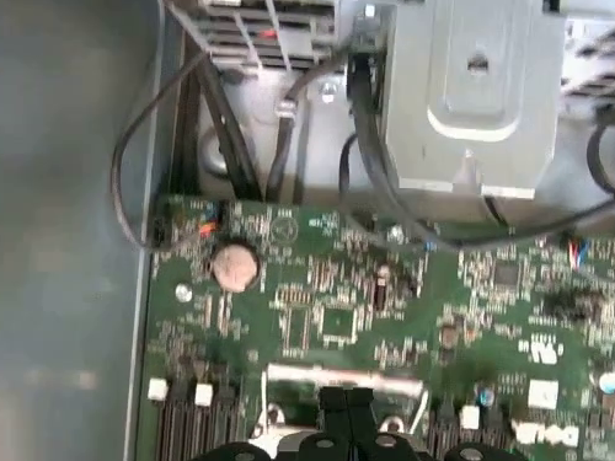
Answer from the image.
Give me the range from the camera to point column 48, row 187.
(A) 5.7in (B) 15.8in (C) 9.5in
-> A
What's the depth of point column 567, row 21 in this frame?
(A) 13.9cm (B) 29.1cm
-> A
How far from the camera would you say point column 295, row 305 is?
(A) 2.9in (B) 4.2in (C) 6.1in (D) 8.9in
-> D
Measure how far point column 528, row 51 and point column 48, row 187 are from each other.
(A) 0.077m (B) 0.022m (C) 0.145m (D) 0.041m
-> C
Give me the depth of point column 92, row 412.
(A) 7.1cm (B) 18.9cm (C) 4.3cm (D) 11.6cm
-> B
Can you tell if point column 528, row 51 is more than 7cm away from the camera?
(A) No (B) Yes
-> B
